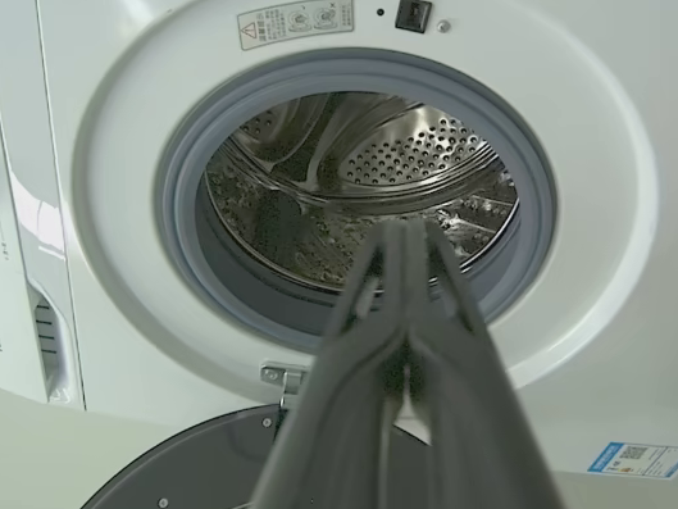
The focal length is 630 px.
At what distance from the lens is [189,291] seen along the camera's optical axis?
0.624 m

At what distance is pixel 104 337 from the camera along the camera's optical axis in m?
0.645

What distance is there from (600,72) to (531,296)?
239 mm

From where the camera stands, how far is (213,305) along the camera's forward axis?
0.636 metres

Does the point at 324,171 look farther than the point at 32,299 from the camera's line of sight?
Yes

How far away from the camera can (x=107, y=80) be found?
45.7cm

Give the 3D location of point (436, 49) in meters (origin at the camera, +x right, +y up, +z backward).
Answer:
(0.069, 0.147, -0.440)

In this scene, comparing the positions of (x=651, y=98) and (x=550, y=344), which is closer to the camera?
(x=651, y=98)

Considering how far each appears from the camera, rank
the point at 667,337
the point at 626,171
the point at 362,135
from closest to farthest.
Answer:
the point at 626,171
the point at 667,337
the point at 362,135

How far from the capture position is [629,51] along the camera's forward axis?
40.9cm

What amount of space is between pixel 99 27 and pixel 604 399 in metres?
0.597

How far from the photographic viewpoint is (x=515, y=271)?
58.0 cm

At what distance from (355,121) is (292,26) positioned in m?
0.492

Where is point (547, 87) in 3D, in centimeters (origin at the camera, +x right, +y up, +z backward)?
(15.5, 12.4, -45.2)

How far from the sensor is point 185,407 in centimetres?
71.5

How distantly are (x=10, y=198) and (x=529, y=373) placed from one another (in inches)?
20.12

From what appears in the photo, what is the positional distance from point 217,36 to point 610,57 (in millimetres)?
275

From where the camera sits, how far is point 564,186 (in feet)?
1.676

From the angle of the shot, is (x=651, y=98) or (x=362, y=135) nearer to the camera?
(x=651, y=98)

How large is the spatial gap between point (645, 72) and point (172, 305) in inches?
18.43

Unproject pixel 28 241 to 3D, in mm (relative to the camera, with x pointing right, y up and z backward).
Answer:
(-267, 12, -570)

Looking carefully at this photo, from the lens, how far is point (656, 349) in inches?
24.27

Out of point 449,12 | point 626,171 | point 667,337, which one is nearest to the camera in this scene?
point 449,12
